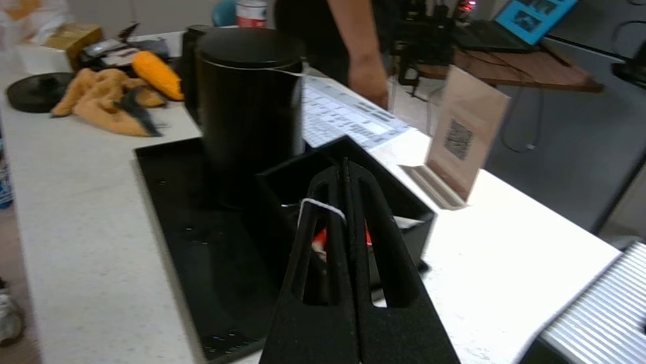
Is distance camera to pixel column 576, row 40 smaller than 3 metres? yes
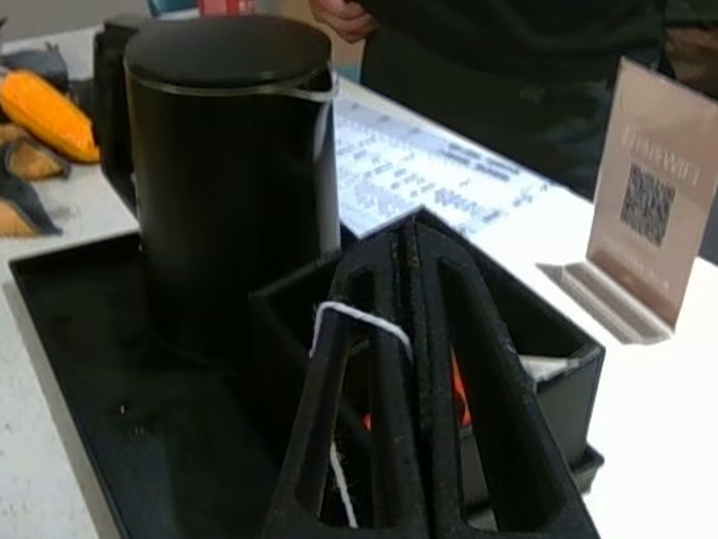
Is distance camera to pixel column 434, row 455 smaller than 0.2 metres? yes
